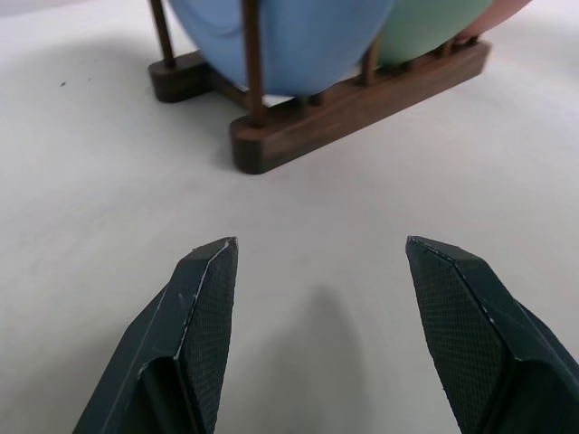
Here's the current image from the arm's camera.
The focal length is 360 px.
Prompt: How far away from the viewer does the surface at [425, 89] sit? Round it.
Response: 23 cm

Prompt: What distance is the surface at [513, 318] from the camera at? Round it.
Response: 6 cm

Prompt: At what distance from the camera does the surface at [34, 324] appear? Round it.
Response: 12 cm

Prompt: Depth of the surface at [33, 359] from the viewer? Round it.
Response: 11 cm

